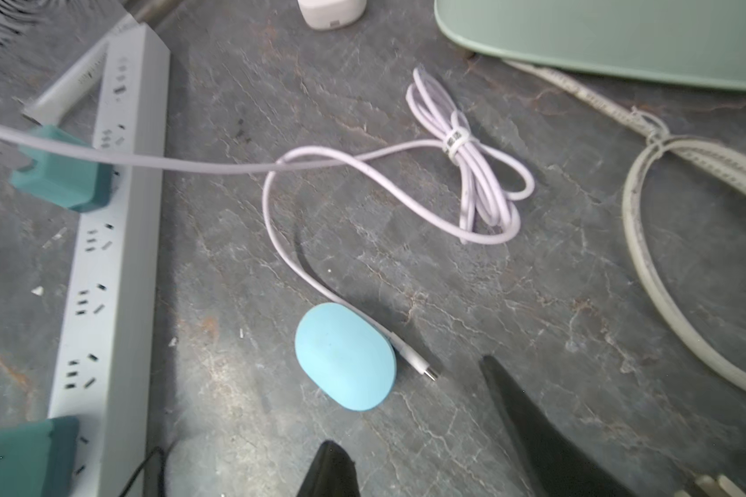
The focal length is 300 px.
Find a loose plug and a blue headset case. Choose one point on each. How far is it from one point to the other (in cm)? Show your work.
Loose plug: at (428, 371), depth ≈ 16.8 cm
Blue headset case: at (344, 357), depth ≈ 14.9 cm
Offset in the image plane ≈ 4.9 cm
Depth offset = 16.8 − 14.9 = 1.9 cm
Straight-line distance = √(offset in the image plane² + depth offset²) = √(4.9² + 1.9²) = 5.3 cm
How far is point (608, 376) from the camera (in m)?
0.149
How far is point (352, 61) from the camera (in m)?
0.248
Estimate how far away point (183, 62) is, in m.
0.220
